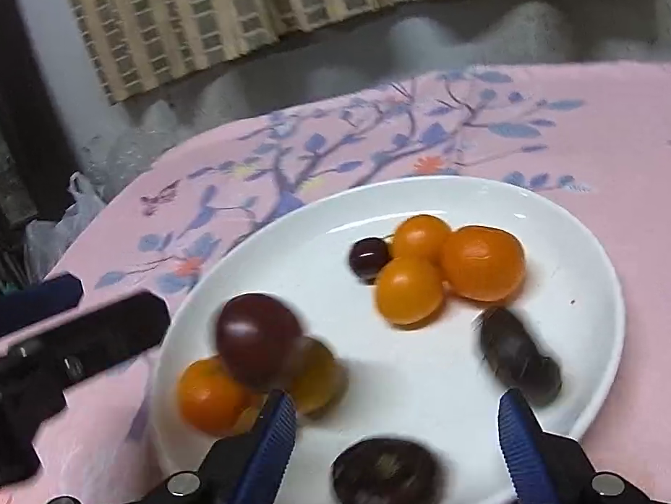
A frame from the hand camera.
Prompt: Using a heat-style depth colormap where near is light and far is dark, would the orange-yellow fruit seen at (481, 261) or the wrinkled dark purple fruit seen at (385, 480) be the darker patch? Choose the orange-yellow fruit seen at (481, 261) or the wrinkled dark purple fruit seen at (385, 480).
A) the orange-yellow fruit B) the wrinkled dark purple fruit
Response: A

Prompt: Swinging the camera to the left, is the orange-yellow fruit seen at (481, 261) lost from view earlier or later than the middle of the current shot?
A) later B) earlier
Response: B

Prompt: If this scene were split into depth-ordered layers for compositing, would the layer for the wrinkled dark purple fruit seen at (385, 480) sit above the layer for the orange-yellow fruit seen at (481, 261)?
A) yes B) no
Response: A

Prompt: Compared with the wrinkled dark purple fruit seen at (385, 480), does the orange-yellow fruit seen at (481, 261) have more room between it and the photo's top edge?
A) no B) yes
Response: A

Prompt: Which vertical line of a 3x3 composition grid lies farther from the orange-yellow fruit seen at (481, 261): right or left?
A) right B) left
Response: B

